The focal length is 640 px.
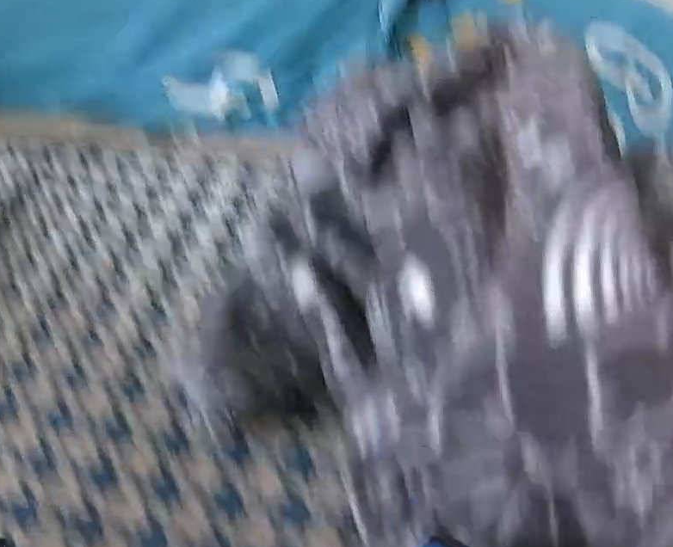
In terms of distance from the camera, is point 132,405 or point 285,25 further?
point 285,25

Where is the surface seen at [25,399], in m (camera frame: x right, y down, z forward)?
(-0.127, 0.049, 0.239)

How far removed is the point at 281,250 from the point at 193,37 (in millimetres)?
222

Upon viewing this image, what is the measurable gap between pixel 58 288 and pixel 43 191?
86mm

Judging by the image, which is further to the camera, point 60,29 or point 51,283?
point 60,29

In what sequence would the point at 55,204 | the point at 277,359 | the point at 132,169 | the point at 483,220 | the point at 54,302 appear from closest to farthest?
the point at 483,220, the point at 277,359, the point at 54,302, the point at 55,204, the point at 132,169

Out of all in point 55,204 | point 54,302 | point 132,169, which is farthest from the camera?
point 132,169

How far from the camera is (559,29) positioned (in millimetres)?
420

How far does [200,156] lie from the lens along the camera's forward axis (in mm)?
406

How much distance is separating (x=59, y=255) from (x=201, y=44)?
18.3cm

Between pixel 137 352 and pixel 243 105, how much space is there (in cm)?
21.3

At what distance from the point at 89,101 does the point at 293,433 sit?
28.4 cm

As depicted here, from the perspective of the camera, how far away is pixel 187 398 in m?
0.256

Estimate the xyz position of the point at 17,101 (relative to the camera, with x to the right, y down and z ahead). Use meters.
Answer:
(-0.216, -0.131, 0.404)

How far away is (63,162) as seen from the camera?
0.374 meters

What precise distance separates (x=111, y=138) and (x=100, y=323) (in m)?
0.174

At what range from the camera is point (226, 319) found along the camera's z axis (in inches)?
9.50

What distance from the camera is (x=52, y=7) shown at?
0.387 m

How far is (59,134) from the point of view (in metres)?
0.393

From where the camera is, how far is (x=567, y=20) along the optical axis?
1.371 feet

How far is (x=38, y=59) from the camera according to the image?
1.306ft

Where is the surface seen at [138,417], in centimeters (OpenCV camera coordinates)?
(-7.9, 5.7, 24.3)

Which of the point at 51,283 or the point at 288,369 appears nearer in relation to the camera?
the point at 288,369
